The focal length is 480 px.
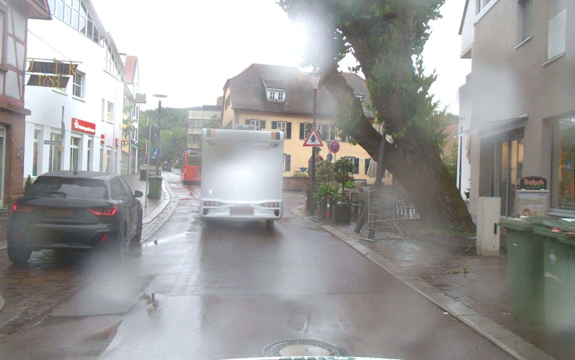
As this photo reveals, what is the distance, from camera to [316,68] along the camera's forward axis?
46.3 ft

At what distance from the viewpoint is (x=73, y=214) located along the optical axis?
7512 millimetres

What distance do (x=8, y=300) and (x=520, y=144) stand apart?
14962 millimetres

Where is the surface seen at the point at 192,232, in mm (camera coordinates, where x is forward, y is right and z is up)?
(12349, -2557, -1357)

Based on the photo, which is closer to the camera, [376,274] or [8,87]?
[376,274]

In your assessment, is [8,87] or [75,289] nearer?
[75,289]

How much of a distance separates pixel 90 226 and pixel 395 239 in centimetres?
674

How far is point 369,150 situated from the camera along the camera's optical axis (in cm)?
1212

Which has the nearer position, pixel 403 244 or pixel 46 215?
pixel 46 215

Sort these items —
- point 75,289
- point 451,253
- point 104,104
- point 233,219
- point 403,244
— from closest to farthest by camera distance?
point 75,289, point 451,253, point 403,244, point 233,219, point 104,104

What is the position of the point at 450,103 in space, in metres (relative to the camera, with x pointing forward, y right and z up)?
(57.71, 18.94, 8.38)

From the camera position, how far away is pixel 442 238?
34.7ft

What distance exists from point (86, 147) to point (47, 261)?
77.3 feet

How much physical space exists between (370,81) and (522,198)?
12.9 feet

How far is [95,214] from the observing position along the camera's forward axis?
24.9 feet

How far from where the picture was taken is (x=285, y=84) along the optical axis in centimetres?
5163

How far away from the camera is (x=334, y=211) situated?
15.4 meters

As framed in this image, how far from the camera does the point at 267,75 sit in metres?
52.3

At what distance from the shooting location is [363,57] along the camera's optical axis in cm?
1092

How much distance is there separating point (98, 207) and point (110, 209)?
0.19 m

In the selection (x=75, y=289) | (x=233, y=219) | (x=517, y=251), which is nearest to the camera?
(x=517, y=251)

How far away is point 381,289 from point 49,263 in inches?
197

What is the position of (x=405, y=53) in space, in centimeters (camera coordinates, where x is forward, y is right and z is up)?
(969, 227, 235)
